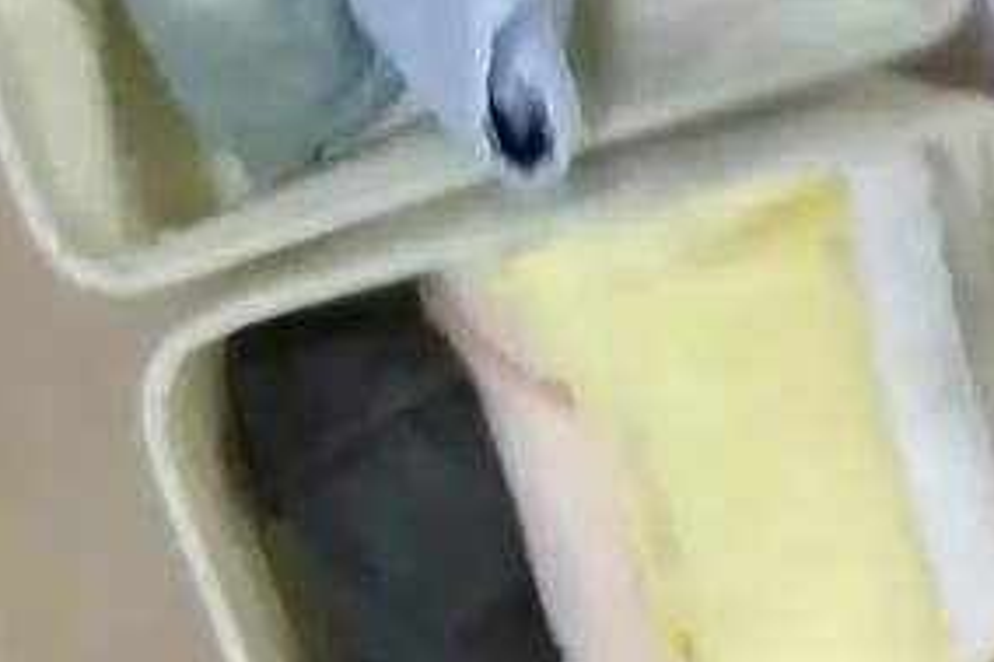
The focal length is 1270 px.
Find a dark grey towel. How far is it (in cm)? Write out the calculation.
Location: (358, 425)
Endpoints: (314, 588), (516, 520)
Apparent size = sqrt((516 - 314)**2 + (588 - 520)**2) = 213 px
Physical size ~ 7.2 cm
Depth = focal length * physical size / apparent size = 1270 * 7.2 / 213 = 42.9 cm
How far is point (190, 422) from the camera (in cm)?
36.9
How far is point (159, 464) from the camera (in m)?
0.35
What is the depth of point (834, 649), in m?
0.38
